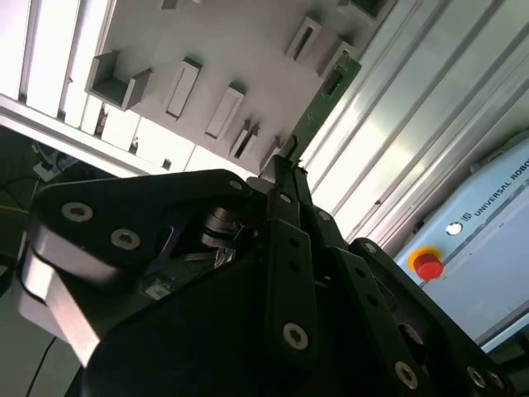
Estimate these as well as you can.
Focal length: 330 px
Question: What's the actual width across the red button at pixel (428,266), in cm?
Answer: 2.7 cm

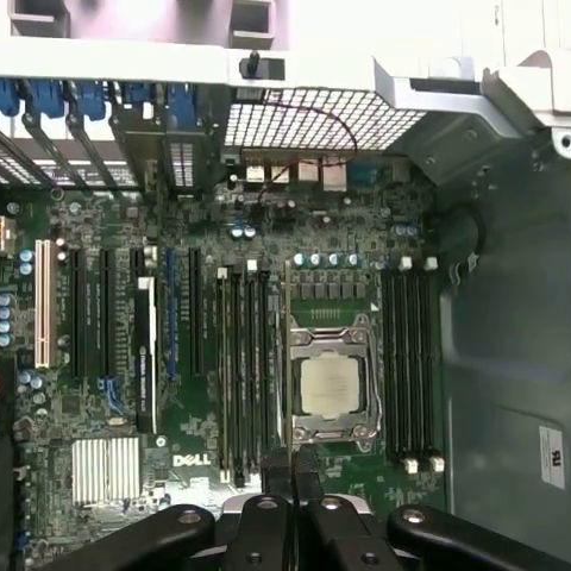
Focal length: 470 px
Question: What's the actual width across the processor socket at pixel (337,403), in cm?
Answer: 6.4 cm

